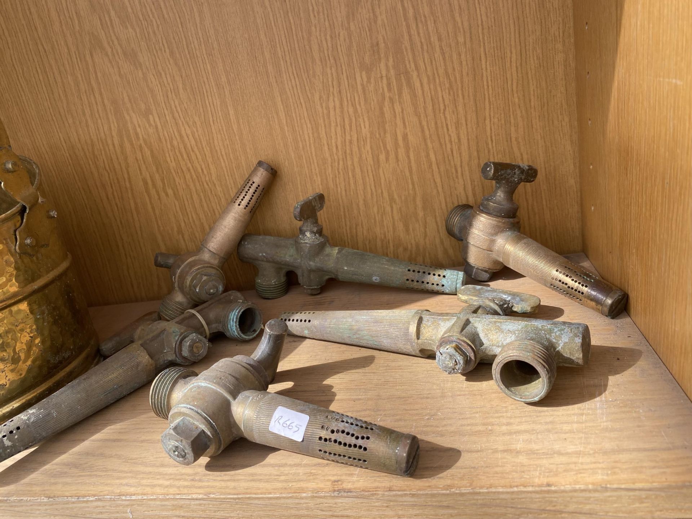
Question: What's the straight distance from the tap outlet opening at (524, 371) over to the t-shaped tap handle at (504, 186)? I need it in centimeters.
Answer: 18.6 centimetres

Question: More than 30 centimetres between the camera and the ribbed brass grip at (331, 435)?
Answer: Yep

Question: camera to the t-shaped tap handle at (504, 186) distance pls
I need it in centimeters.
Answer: 77.3 centimetres

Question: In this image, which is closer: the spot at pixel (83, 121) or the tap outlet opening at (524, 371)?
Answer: The tap outlet opening at (524, 371)

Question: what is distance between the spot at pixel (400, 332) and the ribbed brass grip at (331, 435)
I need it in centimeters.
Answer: 13.3 centimetres

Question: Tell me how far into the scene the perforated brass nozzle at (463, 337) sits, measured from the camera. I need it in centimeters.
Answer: 65.4 centimetres

